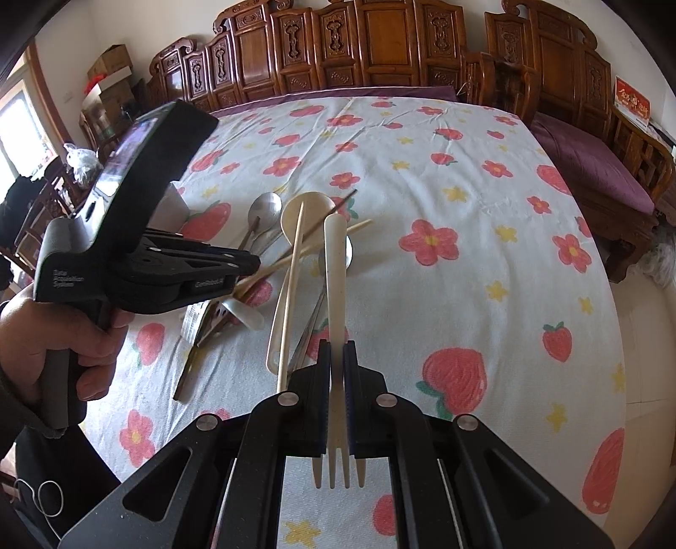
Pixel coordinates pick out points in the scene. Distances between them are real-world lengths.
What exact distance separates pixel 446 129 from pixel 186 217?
1.440 ft

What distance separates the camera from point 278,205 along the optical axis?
0.271 meters

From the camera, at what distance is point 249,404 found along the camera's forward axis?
0.169 m

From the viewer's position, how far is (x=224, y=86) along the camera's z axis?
42.92 inches

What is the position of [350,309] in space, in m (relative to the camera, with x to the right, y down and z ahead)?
(0.011, 0.019, 0.201)

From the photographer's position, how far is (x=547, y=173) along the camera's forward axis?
26.9 cm

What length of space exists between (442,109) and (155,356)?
2.071 ft

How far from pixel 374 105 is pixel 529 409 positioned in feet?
1.906

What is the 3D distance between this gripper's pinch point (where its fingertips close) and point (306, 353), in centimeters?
6.2

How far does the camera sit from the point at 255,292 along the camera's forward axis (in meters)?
0.224

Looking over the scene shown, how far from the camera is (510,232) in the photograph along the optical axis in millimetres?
218

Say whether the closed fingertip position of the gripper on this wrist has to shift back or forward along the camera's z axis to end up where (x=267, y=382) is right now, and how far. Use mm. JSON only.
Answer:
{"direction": "forward", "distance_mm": 47}

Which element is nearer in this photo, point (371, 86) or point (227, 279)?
point (227, 279)

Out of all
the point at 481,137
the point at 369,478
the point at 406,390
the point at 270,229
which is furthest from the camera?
the point at 481,137

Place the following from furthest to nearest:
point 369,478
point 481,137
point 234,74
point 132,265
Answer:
1. point 234,74
2. point 481,137
3. point 369,478
4. point 132,265

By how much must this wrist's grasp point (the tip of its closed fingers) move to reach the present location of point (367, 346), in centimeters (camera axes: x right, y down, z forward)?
(2.1, 0.7, 5.3)

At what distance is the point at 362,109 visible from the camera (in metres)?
0.451

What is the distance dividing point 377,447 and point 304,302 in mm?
155

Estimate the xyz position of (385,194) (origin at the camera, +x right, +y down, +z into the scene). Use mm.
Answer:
(55, -101, 273)

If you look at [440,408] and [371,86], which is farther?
[371,86]

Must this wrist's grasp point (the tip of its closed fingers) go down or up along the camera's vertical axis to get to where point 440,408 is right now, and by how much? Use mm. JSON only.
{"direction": "down", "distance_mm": 45}

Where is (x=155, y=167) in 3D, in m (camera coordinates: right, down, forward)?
(-0.081, -0.053, 0.087)

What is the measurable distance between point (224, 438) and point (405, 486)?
54mm

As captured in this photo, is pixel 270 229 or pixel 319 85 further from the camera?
pixel 319 85

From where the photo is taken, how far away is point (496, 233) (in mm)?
220

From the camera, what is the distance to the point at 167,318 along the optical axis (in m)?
0.225

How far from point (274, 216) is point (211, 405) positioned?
0.650 feet
